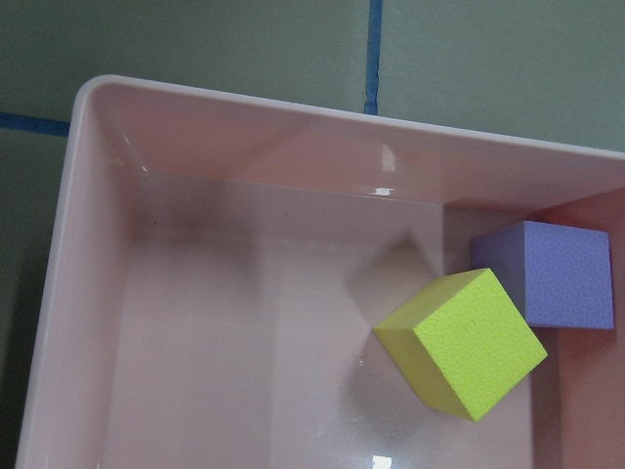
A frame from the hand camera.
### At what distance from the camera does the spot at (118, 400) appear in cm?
26.7

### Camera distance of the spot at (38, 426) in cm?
18.1

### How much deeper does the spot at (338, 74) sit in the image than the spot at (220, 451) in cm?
6.2

